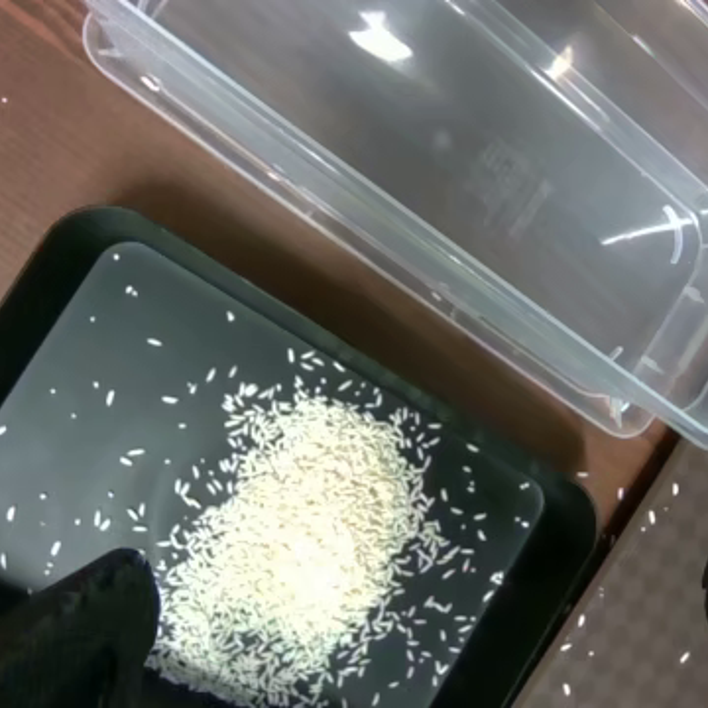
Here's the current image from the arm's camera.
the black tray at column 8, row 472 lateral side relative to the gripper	Left.
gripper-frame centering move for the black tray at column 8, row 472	Left by 18.0 cm, then down by 9.4 cm.
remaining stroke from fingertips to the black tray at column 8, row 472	15.2 cm.
